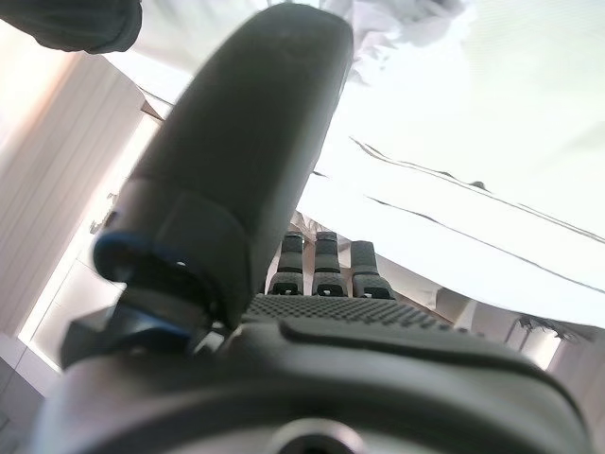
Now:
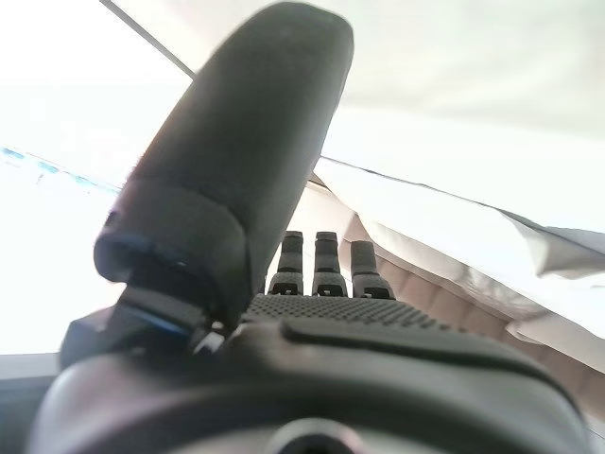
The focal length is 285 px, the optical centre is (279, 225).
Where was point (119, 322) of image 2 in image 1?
on the gripper
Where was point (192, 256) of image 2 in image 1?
on the gripper
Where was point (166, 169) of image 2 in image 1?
on the gripper
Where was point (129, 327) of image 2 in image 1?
on the gripper
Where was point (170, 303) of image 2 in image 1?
on the gripper
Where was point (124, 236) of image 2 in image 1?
on the gripper
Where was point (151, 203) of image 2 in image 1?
on the gripper
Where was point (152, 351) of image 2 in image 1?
on the gripper
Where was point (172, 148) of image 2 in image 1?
on the gripper
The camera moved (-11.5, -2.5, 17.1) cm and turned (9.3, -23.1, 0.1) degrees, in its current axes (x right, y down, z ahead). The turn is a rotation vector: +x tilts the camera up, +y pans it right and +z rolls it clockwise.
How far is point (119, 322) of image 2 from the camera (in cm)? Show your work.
In image 1: it moves with the camera, so can't triangulate
Depth by eye ≈ 5.4 cm
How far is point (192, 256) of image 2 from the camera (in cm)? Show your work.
In image 1: it moves with the camera, so can't triangulate
Depth by eye ≈ 5.0 cm
